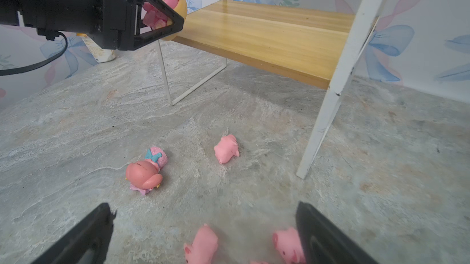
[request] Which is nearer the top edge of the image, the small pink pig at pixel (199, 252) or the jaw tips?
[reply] The jaw tips
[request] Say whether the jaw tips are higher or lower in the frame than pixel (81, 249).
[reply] Higher
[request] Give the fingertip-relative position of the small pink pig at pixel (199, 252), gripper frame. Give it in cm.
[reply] Left 0.9 cm, down 13.4 cm and forward 5.4 cm
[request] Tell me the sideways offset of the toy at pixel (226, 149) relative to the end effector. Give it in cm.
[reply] Right 2.7 cm
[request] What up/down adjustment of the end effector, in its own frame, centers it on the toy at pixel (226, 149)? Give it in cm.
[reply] Down 10.5 cm
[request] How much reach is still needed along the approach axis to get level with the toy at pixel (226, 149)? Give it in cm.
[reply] 17.9 cm
